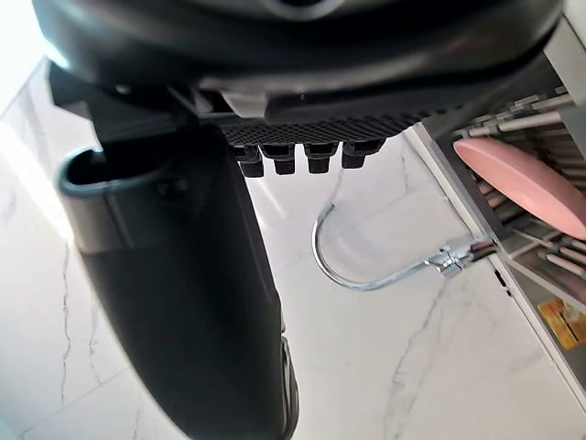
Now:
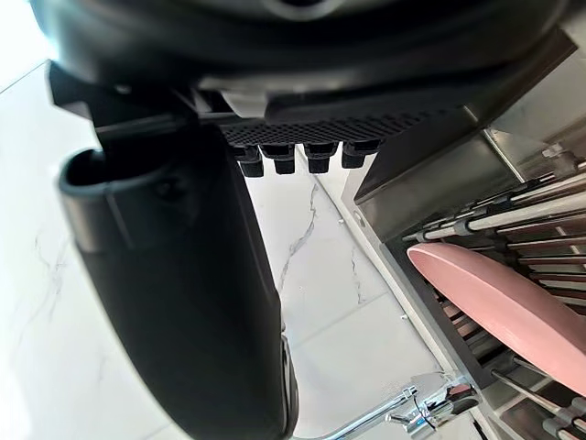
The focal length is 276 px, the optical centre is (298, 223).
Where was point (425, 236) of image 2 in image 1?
[469, 133]
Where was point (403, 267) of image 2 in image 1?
[448, 157]
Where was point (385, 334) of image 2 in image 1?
[428, 212]
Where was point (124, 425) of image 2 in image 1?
hidden
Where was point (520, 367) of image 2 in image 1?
[534, 224]
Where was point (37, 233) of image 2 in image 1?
hidden
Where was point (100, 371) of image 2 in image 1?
hidden
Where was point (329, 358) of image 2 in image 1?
[382, 233]
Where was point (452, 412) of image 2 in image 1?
[475, 258]
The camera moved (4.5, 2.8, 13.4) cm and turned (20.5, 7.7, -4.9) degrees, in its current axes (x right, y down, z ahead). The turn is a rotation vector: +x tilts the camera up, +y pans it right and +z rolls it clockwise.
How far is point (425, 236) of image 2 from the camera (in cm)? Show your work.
In image 1: (469, 133)
Lens distortion: small
With the camera's turn undone = (469, 133) rotated by (-20.5, -7.7, 4.9) degrees = (418, 249)
Disparity in y = 249 - 236 = 13 px
Pixels from centre = 249 - 223 = 26 px
Depth = (focal length * move down - pixels from centre * move ahead) / disparity = (276 * 2.8 - 26 * 13.4) / 13 = (772.8 - 348.4) / 13 = 424.4 / 13 = 32.6 cm
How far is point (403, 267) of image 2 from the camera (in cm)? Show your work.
In image 1: (448, 157)
Lens distortion: small
With the camera's turn undone = (448, 157) rotated by (-20.5, -7.7, 4.9) degrees = (402, 269)
Disparity in y = 269 - 267 = 2 px, too small to triangulate
Depth by eye ≈ 36.3 cm
